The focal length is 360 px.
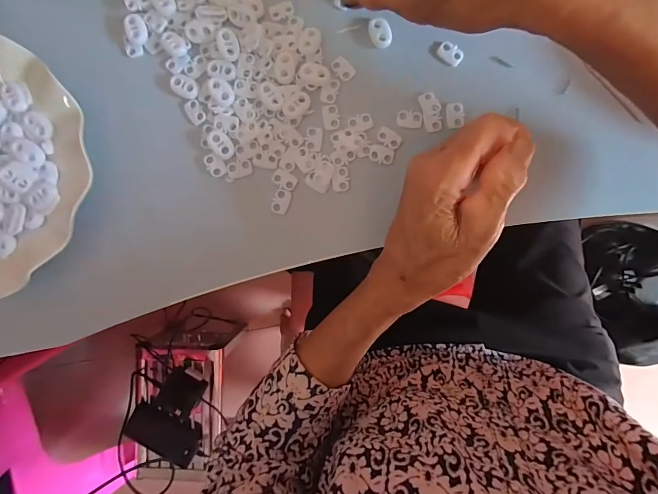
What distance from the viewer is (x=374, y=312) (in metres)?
0.24

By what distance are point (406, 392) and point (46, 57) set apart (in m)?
0.38

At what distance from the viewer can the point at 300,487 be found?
11.23 inches

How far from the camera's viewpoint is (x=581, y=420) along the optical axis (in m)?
0.29

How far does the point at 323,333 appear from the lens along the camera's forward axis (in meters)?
0.27

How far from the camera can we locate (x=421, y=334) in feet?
1.68

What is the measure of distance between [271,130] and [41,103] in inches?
6.31

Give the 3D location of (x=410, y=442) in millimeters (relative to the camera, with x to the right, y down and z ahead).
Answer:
(59, 141, 268)

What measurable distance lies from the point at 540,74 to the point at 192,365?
0.82 metres

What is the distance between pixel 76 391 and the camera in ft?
4.69

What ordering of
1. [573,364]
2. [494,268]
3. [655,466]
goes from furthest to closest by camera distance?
1. [494,268]
2. [573,364]
3. [655,466]

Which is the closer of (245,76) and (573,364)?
(245,76)

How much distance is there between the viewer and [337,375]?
0.27 m

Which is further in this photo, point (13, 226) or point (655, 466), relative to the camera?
point (13, 226)

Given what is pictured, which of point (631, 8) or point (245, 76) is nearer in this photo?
point (631, 8)

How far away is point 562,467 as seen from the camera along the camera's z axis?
0.791 ft

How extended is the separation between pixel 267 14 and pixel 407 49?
106mm

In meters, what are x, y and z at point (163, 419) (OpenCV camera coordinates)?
(-0.374, 0.385, 0.822)

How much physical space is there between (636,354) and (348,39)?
71.7cm

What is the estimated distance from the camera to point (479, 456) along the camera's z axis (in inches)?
9.76

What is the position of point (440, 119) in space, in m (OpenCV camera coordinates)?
(0.081, -0.093, 0.254)

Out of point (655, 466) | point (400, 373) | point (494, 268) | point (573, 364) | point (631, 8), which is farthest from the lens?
point (494, 268)

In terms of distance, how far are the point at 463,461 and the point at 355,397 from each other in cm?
15.0
